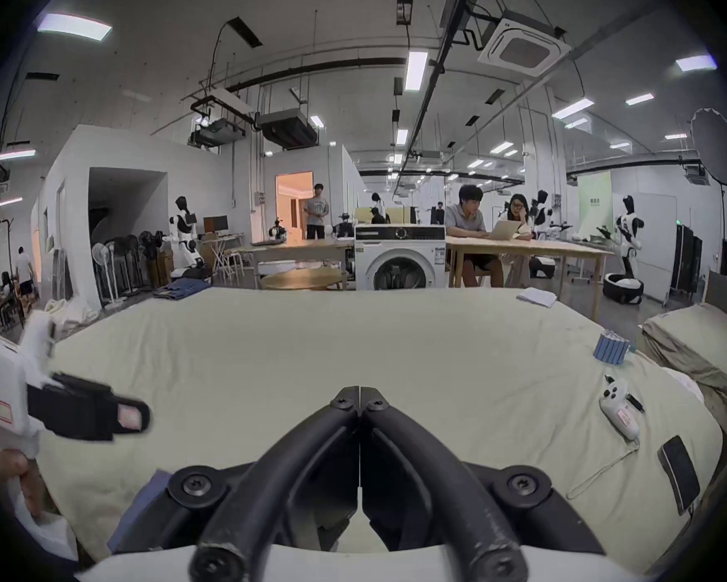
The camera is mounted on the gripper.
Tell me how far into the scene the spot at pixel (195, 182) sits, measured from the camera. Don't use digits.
four hundred twenty-three centimetres
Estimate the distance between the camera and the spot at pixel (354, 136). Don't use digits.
seven hundred thirty-four centimetres
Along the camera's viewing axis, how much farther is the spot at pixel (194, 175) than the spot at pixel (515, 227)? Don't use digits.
two hundred forty-nine centimetres
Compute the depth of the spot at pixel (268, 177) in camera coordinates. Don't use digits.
five hundred ninety-two centimetres
